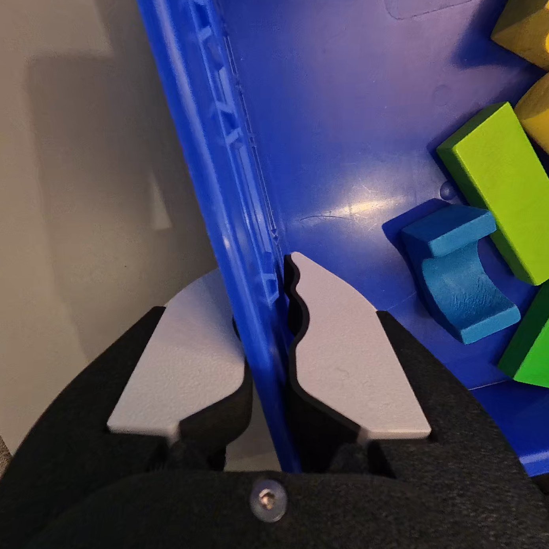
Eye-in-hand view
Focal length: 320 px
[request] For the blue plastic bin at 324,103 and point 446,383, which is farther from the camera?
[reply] The blue plastic bin at 324,103 is the more distant one.
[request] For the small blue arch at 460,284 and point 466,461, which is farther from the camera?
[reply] The small blue arch at 460,284 is the more distant one.
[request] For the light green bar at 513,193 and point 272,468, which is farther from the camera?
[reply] Point 272,468 is the more distant one.
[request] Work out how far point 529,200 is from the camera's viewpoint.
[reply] Roughly 15.2 cm.
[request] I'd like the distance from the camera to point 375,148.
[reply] I'd say 15.7 cm.
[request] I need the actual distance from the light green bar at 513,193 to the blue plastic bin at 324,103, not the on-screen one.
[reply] 9.8 cm or so.
